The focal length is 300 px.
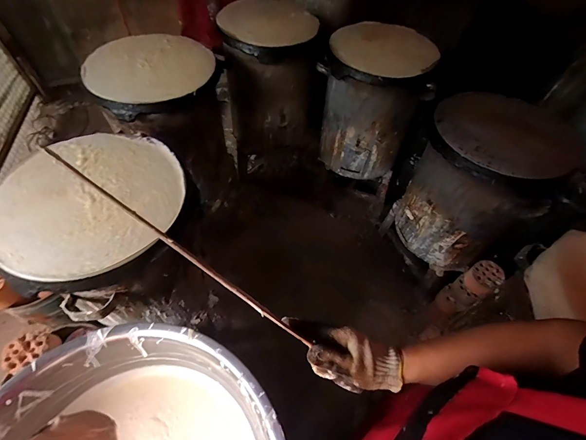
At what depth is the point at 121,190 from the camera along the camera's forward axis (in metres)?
0.666

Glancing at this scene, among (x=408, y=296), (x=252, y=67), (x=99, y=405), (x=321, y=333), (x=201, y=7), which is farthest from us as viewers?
(x=201, y=7)

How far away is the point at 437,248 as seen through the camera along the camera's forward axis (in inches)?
45.91

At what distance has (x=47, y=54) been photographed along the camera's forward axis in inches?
75.50

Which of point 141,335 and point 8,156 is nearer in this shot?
point 141,335

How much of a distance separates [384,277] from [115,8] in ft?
6.426

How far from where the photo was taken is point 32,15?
1746 mm

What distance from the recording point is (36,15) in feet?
5.755

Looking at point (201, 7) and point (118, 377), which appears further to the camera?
point (201, 7)

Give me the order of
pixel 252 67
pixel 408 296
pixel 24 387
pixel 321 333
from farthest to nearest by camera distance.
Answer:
pixel 408 296
pixel 252 67
pixel 24 387
pixel 321 333

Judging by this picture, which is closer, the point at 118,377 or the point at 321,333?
the point at 321,333

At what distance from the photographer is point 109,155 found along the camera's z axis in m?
0.725

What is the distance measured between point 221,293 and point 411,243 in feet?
2.787

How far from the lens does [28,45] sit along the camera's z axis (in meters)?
1.845

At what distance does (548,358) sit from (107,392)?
2.558 ft

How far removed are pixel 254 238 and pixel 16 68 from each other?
182.9 centimetres

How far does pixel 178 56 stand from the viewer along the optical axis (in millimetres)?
997

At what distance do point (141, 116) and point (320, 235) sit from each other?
105.9cm

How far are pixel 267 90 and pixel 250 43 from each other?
186 mm

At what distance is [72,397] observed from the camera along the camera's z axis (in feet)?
2.037

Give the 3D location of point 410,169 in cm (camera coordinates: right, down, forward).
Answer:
(60.0, -26.1, 155.4)

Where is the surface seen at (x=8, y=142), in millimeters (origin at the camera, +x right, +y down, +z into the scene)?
(-1595, -432, 1700)

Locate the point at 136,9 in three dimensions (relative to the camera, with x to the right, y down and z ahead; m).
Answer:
(-0.874, -1.174, 1.695)
